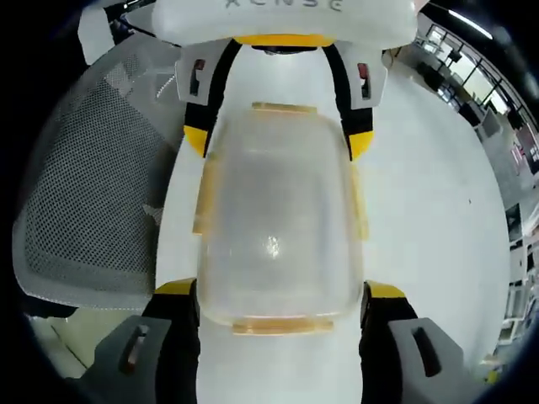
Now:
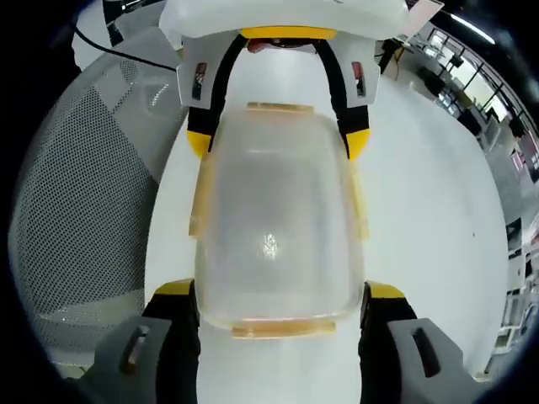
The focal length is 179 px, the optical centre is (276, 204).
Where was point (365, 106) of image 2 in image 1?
on the gripper
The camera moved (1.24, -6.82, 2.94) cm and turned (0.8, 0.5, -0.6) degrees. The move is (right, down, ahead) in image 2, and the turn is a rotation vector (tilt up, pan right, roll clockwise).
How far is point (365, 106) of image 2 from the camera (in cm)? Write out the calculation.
In image 1: it moves with the camera, so can't triangulate
Depth by eye ≈ 9.8 cm
